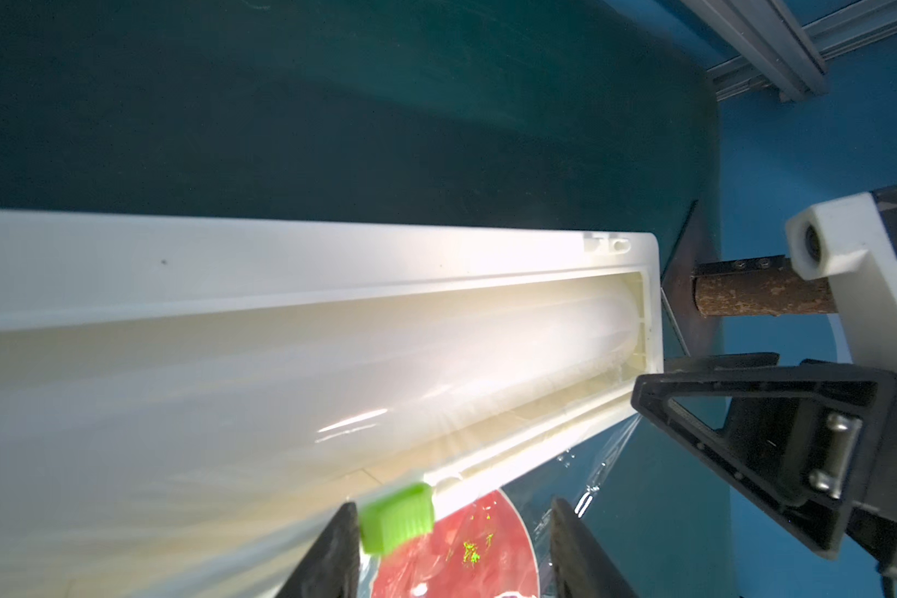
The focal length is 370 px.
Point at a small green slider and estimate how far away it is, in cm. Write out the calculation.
Pixel: (395, 519)
Opposite edges: (387, 497), (407, 540)
Size in the image = √((407 − 387)² + (540 − 497)²) = 47 px
Real size ≈ 1.4 cm
Depth = focal length × real size ÷ size in the image = 370 × 1.4 ÷ 47 = 11.0 cm
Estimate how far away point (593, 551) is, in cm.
7.2
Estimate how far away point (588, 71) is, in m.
0.296
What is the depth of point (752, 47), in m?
0.314
